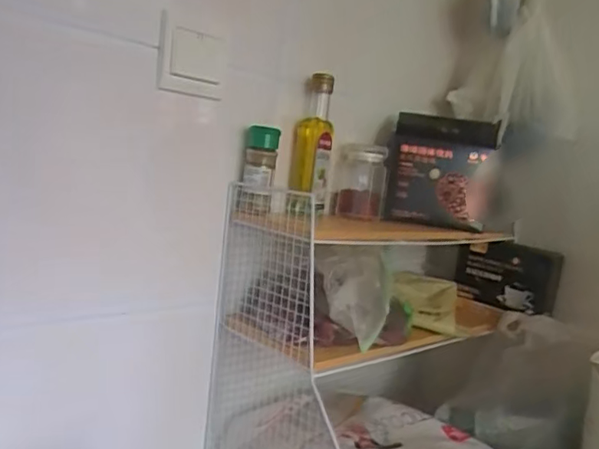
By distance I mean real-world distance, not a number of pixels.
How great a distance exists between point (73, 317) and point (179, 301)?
13.8 cm

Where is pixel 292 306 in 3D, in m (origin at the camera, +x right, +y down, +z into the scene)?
(-0.008, 0.092, 0.633)

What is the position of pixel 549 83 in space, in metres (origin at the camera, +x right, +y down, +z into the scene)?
(0.379, -0.213, 0.855)

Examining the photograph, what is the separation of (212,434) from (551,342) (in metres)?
0.49

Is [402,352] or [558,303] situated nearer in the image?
[402,352]

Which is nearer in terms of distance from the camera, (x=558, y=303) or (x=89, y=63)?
(x=89, y=63)

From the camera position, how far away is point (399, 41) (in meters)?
1.12

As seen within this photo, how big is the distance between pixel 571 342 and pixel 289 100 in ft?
1.69

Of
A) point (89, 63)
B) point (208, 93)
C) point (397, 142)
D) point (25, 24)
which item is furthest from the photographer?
point (397, 142)

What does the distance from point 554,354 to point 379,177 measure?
0.35 metres

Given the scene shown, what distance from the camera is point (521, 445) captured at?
2.559 ft

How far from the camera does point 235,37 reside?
0.65 m

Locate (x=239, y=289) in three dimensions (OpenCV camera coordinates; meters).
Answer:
(-0.078, 0.084, 0.733)

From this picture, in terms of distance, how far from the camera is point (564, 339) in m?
0.79

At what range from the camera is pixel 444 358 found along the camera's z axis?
0.86 m

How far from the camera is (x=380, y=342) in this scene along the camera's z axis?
64.6 cm

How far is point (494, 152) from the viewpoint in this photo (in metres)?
0.81

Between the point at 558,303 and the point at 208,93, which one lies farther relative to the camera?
the point at 558,303

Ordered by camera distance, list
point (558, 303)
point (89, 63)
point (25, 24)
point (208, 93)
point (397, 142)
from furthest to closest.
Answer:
point (558, 303)
point (397, 142)
point (208, 93)
point (89, 63)
point (25, 24)

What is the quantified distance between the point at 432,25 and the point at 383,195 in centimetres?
45.2

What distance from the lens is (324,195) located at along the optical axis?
769mm

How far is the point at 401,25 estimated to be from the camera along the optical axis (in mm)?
1068

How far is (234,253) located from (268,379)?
187 millimetres
